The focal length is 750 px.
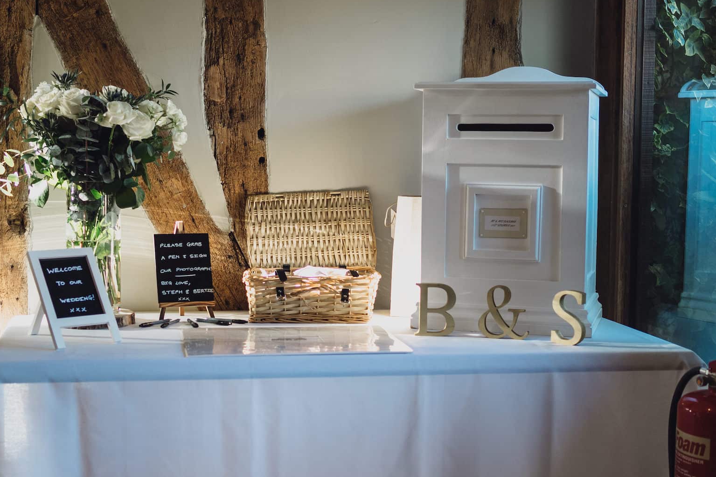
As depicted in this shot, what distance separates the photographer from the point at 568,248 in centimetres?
194

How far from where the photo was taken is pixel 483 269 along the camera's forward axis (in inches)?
77.9

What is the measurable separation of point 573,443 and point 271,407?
2.34 feet

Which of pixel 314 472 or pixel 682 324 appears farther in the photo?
pixel 682 324

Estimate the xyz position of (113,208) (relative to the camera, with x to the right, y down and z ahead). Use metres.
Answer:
(-0.67, -0.08, 2.03)

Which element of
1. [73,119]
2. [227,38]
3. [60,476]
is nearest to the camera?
[60,476]

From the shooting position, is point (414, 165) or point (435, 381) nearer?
point (435, 381)

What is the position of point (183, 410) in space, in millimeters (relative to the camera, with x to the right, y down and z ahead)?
(-386, 378, 1638)

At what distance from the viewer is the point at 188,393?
1638 mm

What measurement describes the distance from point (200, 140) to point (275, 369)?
3.21 feet

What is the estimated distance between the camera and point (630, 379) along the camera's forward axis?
5.82 ft

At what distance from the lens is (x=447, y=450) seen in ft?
5.70

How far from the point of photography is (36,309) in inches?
79.3

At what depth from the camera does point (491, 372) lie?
68.5 inches

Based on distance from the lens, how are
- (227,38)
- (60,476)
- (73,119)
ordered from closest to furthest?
(60,476), (73,119), (227,38)

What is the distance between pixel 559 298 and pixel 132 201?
3.74ft

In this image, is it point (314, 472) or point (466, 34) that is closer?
point (314, 472)

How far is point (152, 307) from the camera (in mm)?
2412

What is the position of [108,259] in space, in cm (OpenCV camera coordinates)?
(-68, 6, 204)

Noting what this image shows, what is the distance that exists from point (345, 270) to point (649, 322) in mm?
896

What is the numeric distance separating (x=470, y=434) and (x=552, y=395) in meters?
0.21

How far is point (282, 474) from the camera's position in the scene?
66.2 inches

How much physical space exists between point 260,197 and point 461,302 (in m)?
0.76
